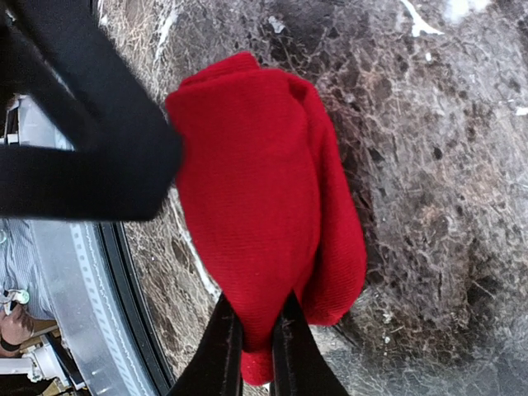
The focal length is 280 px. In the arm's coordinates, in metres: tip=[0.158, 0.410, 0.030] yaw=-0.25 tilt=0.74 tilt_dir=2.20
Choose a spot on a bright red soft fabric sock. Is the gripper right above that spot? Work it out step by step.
Bright red soft fabric sock: at (272, 218)
Where the gripper would land: (290, 277)
Gap right in the picture ≈ 0.011 m, after correcting for the viewing angle (in raw pixels, the point is left of the landing spot)
Gap up in the picture ≈ 0.029 m
Picture right, in the arm's axes = (cos(yaw), sin(yaw)) = (cos(-0.25), sin(-0.25)) = (0.969, -0.247)
Picture up, in the arm's axes = (-sin(yaw), cos(yaw)) = (0.247, 0.969)
Move = gap right × picture right + gap up × picture up = 0.011 × (0.969, -0.247) + 0.029 × (0.247, 0.969) = (0.018, 0.025) m
Target = tip + move = (0.158, 0.410) + (0.018, 0.025) = (0.176, 0.435) m
Distance to move = √(0.018² + 0.025²) = 0.031 m
Lined up (within 0.02 m)? 0.031 ≥ 0.02, so no
